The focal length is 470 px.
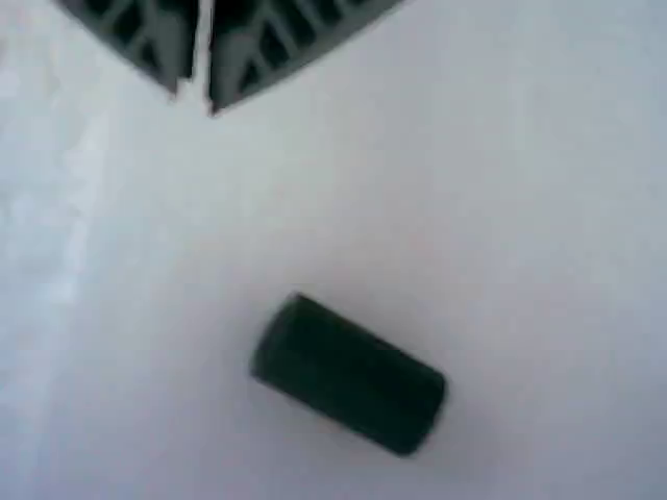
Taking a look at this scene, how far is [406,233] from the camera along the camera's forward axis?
0.717 ft

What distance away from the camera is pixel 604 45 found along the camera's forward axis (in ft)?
0.66

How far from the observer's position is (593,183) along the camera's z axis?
0.21 meters

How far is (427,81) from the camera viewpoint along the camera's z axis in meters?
0.21

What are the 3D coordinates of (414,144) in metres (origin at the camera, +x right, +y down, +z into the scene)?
(0.039, -0.045, 0.215)

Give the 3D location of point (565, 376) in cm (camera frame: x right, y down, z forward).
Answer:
(10.7, 6.0, 21.5)

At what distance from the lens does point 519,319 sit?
8.46 inches

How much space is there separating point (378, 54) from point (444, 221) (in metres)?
0.08

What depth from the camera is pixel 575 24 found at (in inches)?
7.92

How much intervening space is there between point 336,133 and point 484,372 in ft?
0.43

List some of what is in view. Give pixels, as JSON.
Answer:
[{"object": "sleeve", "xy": [350, 375]}]

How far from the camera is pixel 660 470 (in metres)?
0.21

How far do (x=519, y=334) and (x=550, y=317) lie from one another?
0.051 ft

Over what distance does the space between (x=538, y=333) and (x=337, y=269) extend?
3.76 inches

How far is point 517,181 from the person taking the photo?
210 millimetres
